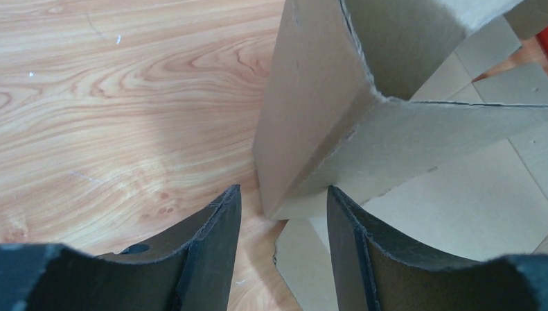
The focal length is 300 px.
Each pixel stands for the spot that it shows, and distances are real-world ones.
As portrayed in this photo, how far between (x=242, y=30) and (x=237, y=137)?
9.9 cm

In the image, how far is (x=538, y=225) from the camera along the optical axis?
0.307 metres

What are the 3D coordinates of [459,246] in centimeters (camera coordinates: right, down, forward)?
(17.7, 8.7, 27.6)

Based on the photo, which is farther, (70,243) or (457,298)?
(70,243)

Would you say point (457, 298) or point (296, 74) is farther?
point (296, 74)

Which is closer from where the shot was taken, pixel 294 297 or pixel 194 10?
pixel 294 297

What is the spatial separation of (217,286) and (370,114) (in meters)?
0.073

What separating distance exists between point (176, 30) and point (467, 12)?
237mm

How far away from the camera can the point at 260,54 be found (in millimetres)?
268

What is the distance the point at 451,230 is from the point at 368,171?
19.5cm

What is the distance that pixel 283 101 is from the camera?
5.83 inches

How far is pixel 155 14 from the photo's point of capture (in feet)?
0.826

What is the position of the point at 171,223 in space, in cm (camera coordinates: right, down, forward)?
(-7.4, 4.9, 22.0)

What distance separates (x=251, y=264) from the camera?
0.745 ft

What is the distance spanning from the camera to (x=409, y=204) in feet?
0.895

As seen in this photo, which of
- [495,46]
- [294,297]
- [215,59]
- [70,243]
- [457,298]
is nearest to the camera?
[457,298]

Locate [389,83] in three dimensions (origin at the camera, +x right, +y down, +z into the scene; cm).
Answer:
(3.4, -2.1, 8.8)

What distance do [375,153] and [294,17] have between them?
64 mm

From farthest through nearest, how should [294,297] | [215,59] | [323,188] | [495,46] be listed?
[495,46] → [215,59] → [294,297] → [323,188]

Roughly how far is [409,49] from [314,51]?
1.44 inches

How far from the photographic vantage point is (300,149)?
0.135m

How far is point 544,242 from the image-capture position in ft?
0.995

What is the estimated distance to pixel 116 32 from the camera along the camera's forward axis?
0.789ft
